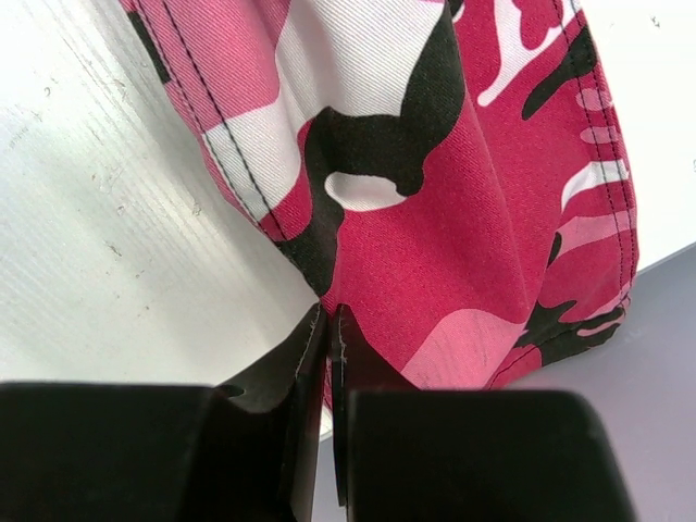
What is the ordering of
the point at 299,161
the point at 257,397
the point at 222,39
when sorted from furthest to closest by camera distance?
1. the point at 299,161
2. the point at 222,39
3. the point at 257,397

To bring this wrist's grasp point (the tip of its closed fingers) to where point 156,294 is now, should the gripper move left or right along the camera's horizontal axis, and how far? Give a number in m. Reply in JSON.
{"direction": "left", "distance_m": 0.076}

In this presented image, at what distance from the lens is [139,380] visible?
0.200m

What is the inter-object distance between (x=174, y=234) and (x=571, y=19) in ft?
0.559

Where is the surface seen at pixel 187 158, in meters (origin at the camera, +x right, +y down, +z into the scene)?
(-0.059, -0.040, 0.157)

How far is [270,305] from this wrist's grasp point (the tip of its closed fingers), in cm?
5.4

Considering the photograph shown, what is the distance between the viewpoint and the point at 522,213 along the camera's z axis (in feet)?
0.621

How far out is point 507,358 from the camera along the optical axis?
0.790 feet

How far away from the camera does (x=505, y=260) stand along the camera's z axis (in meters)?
0.172

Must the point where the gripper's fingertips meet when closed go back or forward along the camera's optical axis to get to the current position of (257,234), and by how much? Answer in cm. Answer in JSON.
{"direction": "forward", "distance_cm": 2.8}

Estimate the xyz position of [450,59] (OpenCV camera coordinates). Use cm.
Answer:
(3.0, -6.0, 12.2)

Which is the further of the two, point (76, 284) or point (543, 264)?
point (543, 264)

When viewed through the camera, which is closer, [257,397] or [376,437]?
[376,437]

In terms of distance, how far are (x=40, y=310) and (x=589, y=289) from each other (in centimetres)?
25.9

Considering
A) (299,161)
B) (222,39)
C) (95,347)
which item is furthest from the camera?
(95,347)

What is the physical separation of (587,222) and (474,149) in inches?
3.84

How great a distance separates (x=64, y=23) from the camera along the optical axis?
130mm

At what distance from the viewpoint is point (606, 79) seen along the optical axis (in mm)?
166

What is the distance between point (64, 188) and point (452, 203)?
141 mm

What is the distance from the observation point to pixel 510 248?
0.554 feet

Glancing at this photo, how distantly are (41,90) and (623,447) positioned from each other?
0.962 feet

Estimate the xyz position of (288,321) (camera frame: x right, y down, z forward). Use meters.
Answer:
(-0.028, 0.025, 0.201)

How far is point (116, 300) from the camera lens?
17.8cm

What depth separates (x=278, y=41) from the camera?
12.0 centimetres

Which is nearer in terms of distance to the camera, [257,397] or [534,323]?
[257,397]

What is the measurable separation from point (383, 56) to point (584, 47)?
3.69 inches

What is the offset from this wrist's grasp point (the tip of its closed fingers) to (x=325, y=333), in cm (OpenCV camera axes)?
(0.0, 0.2, -3.1)
